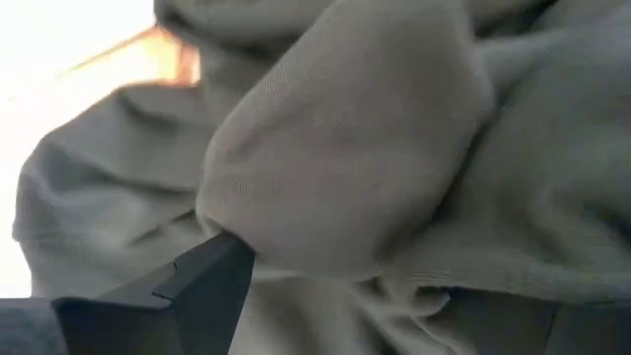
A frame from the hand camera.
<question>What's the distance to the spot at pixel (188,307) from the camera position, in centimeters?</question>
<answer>6.5 centimeters from the camera.</answer>
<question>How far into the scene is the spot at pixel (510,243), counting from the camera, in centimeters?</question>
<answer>8.1 centimeters or so.</answer>
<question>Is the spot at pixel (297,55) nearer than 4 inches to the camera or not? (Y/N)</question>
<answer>Y.</answer>
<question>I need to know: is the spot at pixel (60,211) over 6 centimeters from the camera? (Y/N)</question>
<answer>Y.</answer>
